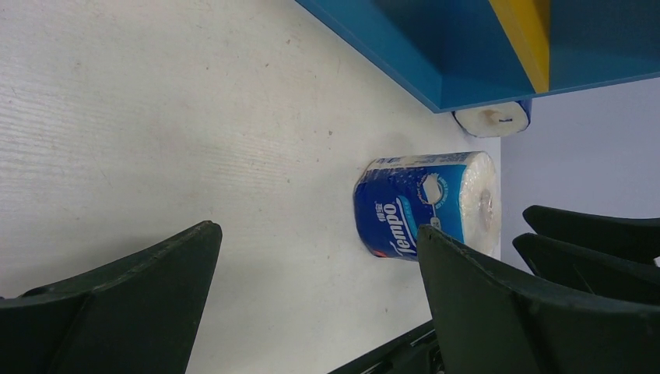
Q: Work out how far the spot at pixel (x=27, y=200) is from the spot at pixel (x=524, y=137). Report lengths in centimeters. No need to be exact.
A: 85 centimeters
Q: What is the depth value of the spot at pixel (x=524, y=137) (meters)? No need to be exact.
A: 0.75 meters
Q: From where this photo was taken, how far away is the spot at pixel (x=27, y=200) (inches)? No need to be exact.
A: 6 inches
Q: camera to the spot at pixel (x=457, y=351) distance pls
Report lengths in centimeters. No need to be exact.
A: 10 centimeters
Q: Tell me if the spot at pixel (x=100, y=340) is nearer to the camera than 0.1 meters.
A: Yep
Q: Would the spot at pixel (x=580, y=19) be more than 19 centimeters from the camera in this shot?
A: Yep
